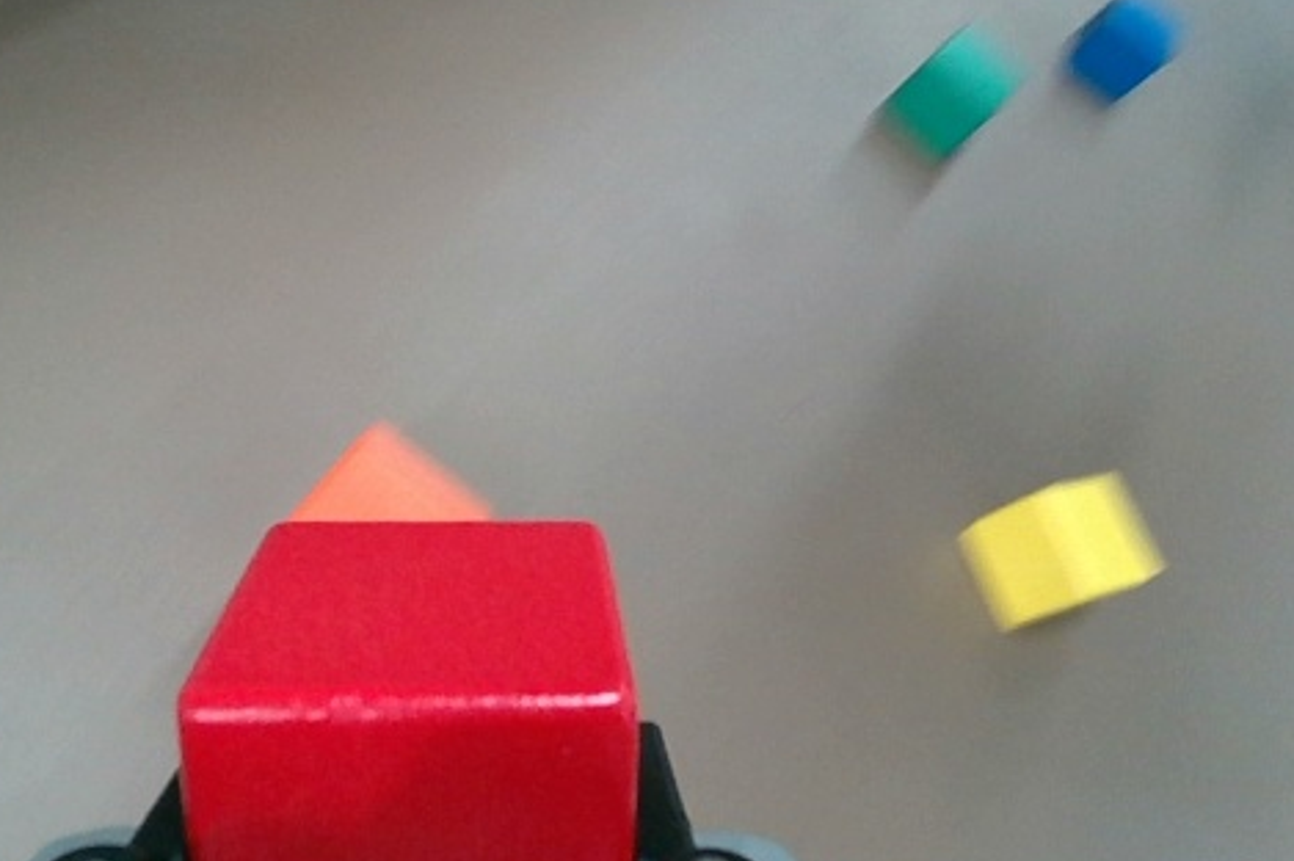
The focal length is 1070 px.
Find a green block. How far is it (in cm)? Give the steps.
Position in the image: (958, 92)
Opposite edges: (912, 136), (998, 50)
Size in pixels = √((998 - 912)² + (136 - 50)²) = 122 px
Actual size ≈ 6.9 cm
Depth = focal length × actual size / size in pixels = 1070 × 6.9 / 122 = 60.5 cm
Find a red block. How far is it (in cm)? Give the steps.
Position in the image: (412, 691)
Opposite edges: (183, 772), (635, 772)
Size in pixels = 635 - 183 = 452 px
Actual size ≈ 4.9 cm
Depth = focal length × actual size / size in pixels = 1070 × 4.9 / 452 = 11.6 cm
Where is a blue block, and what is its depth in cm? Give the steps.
Position in the image: (1129, 42)
Opposite edges: (1095, 16), (1151, 73)
Size in pixels = √((1151 - 1095)² + (73 - 16)²) = 80 px
Actual size ≈ 5.8 cm
Depth = focal length × actual size / size in pixels = 1070 × 5.8 / 80 = 77.6 cm
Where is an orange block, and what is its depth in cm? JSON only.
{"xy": [382, 484], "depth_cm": 34.9}
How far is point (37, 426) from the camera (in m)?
0.35
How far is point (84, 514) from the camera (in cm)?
34.4
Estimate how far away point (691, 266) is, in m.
0.52
